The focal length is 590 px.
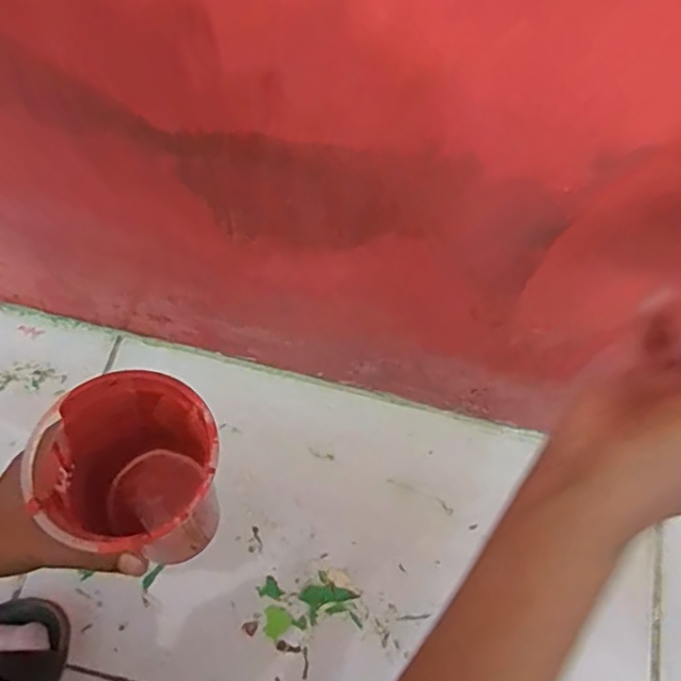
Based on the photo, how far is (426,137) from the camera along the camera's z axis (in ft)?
0.94

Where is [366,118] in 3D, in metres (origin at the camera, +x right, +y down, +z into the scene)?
(0.012, -0.105, 0.280)

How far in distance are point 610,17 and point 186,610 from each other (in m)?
0.56

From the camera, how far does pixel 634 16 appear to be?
0.685ft

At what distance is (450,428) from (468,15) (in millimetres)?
472

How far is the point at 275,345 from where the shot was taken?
1.903 feet

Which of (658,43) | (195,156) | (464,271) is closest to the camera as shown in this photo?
(658,43)

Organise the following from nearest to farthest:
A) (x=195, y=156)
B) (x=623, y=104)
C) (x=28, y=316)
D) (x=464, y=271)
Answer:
(x=623, y=104)
(x=195, y=156)
(x=464, y=271)
(x=28, y=316)

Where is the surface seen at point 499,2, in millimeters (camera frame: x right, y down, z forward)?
(57, -121, 213)

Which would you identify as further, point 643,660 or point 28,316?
point 28,316

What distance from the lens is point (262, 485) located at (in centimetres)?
60.7

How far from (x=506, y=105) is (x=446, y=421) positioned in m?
0.43

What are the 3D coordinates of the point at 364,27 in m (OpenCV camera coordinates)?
(0.010, -0.123, 0.233)

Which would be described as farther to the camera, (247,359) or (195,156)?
(247,359)

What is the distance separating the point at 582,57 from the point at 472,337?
0.849 feet

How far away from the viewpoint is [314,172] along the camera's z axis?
324mm

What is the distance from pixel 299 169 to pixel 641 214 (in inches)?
6.92

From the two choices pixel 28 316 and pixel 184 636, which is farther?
pixel 28 316

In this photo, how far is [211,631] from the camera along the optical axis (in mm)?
555

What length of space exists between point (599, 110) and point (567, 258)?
0.11 meters

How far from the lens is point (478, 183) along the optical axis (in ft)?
1.00

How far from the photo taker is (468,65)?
0.788ft

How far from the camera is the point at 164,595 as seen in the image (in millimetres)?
563
